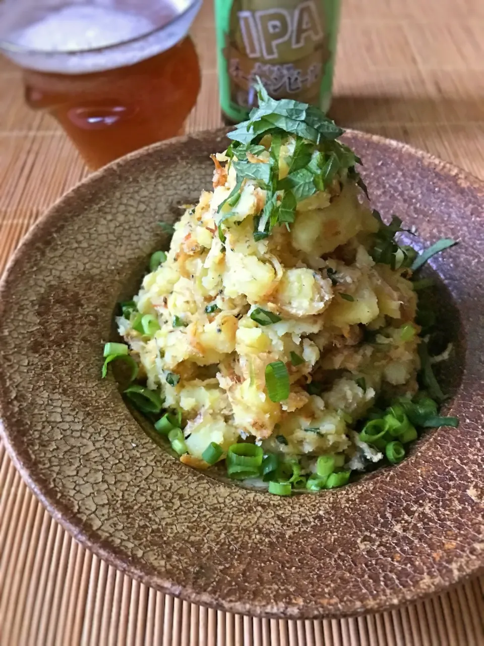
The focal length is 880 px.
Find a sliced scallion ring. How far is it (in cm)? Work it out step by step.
Pixel: (144, 398)
Edges: (126, 388), (161, 408)
Span in pixels = √((161 − 126)² + (408 − 388)²) = 40 px
Real span ≈ 1.2 cm
Depth = focal length × real span / span in pixels = 880 × 1.2 / 40 = 26.4 cm
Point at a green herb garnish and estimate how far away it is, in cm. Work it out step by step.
Pixel: (301, 162)
Edges: (265, 237), (297, 101)
Span in pixels = √((297 − 265)² + (237 − 101)²) = 140 px
Real span ≈ 3.9 cm
Depth = focal length × real span / span in pixels = 880 × 3.9 / 140 = 24.5 cm
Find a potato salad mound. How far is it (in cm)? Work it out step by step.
Pixel: (279, 314)
Edges: (279, 491), (282, 101)
Span in pixels = √((282 − 279)² + (491 − 101)²) = 390 px
Real span ≈ 11.7 cm
Depth = focal length × real span / span in pixels = 880 × 11.7 / 390 = 26.4 cm
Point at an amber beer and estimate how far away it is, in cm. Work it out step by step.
Pixel: (121, 103)
Edges: (30, 106), (199, 87)
Span in pixels = √((199 − 30)² + (106 − 87)²) = 170 px
Real span ≈ 7.1 cm
Depth = focal length × real span / span in pixels = 880 × 7.1 / 170 = 36.8 cm
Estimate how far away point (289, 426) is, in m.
0.264
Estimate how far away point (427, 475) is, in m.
0.246
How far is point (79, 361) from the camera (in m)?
0.275
